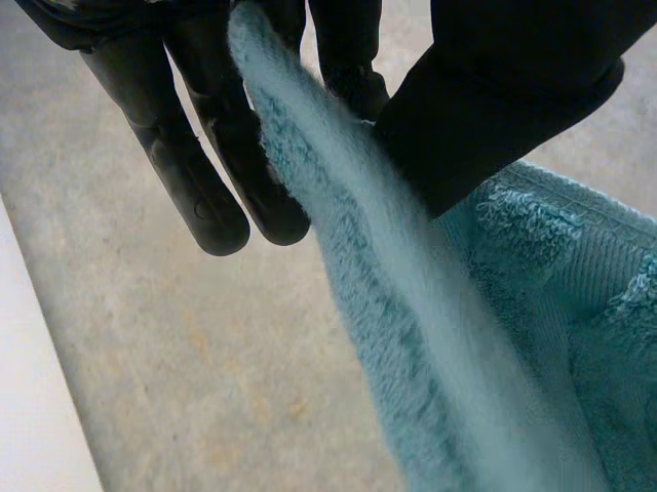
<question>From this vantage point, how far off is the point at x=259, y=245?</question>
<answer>~759 millimetres</answer>
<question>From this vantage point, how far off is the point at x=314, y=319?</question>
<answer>~717 millimetres</answer>
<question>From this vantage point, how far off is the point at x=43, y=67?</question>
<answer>~905 millimetres</answer>
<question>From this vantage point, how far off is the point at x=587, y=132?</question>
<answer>~860 millimetres</answer>
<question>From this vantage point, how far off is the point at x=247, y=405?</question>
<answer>~667 millimetres</answer>
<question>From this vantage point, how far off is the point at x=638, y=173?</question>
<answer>~827 millimetres</answer>
